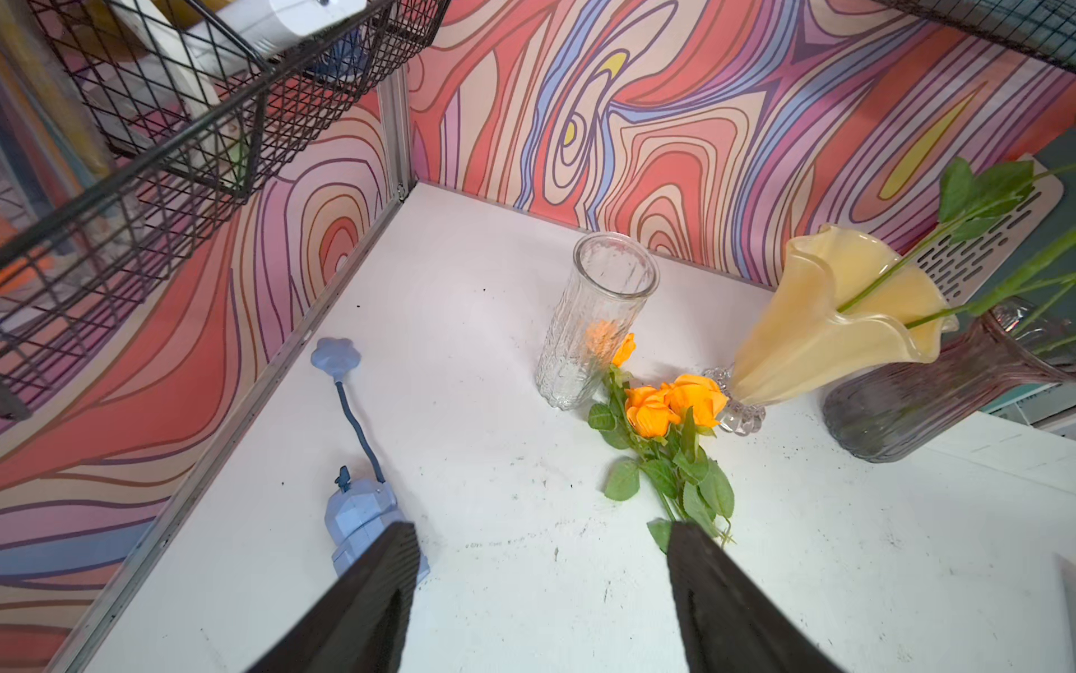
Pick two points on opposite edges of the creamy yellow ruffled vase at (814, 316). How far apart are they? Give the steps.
Actual span ≈ 12.6 cm
Opposite edges: (786, 245), (839, 378)
Span in the image = sqrt((839 - 786)^2 + (378 - 245)^2) = 143 px
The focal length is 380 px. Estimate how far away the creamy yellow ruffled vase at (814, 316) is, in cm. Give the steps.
Distance = focal length * actual span / span in the image = 380 * 12.6 / 143 = 33.5 cm
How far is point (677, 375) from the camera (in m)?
0.517
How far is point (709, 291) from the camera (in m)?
0.631
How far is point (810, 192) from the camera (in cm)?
58.3
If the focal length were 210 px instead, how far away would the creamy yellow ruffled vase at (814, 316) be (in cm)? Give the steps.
Distance = focal length * actual span / span in the image = 210 * 12.6 / 143 = 18.5 cm
